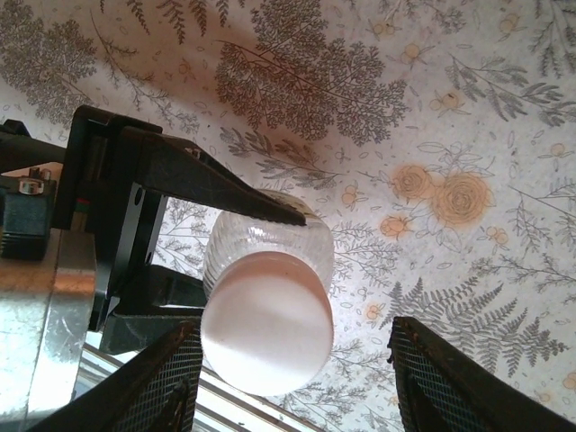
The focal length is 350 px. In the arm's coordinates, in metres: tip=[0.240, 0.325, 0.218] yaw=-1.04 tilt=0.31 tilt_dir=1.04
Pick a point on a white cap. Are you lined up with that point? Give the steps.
White cap: at (266, 330)
Going straight down, the gripper lands at: (298, 328)
Gap right in the image ≈ -0.009 m
Gap up in the image ≈ -0.001 m
Image right, in the arm's axes = (cos(yaw), sin(yaw)) = (cos(-1.04), sin(-1.04)) = (0.506, -0.862)
Image up, in the arm's axes = (-sin(yaw), cos(yaw)) = (0.862, 0.506)
Move = gap right × image right + gap up × image up = -0.009 × (0.506, -0.862) + (-0.001) × (0.862, 0.506) = (-0.005, 0.007) m
New position = tip + move = (0.240, 0.325) + (-0.005, 0.007) = (0.235, 0.332) m
Distance to move = √((-0.005)² + 0.007²) = 0.009 m
Lined up (within 0.02 m)? 0.009 < 0.02, so yes
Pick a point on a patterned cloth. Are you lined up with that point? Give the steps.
Patterned cloth: at (417, 119)
Going straight down, the gripper lands at: (298, 328)
Gap right in the image ≈ 0.067 m
Gap up in the image ≈ 0.071 m
Image right, in the arm's axes = (cos(yaw), sin(yaw)) = (cos(-1.04), sin(-1.04)) = (0.506, -0.862)
Image up, in the arm's axes = (-sin(yaw), cos(yaw)) = (0.862, 0.506)
Move = gap right × image right + gap up × image up = 0.067 × (0.506, -0.862) + 0.071 × (0.862, 0.506) = (0.095, -0.022) m
New position = tip + move = (0.240, 0.325) + (0.095, -0.022) = (0.335, 0.303) m
Distance to move = √(0.095² + (-0.022)²) = 0.098 m
Lined up (within 0.02 m)? 0.098 ≥ 0.02, so no
